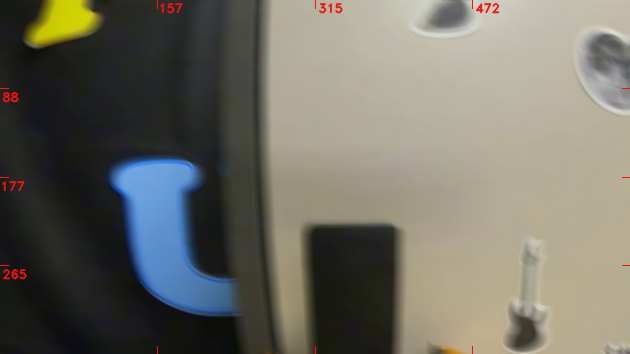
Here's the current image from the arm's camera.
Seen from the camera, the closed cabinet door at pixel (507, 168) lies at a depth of 14.2 cm.
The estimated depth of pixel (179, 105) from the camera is 63.3 cm.
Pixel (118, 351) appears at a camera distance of 64.5 cm.
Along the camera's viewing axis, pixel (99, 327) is 64.7 cm out.
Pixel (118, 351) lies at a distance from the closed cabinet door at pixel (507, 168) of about 82.2 cm.
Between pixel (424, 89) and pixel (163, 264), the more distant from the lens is pixel (163, 264).
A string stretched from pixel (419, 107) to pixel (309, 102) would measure 4.4 cm.
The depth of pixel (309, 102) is 14.8 cm.
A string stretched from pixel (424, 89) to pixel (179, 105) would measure 57.6 cm.
